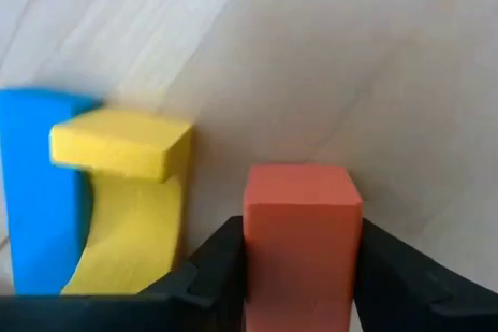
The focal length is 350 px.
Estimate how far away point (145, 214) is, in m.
0.11
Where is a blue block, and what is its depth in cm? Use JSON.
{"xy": [47, 188], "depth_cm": 10.6}
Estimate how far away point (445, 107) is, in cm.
10.5
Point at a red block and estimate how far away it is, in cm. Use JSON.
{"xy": [302, 199], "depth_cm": 8.4}
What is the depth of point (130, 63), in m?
0.10
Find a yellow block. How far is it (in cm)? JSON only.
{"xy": [130, 145], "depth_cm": 8.9}
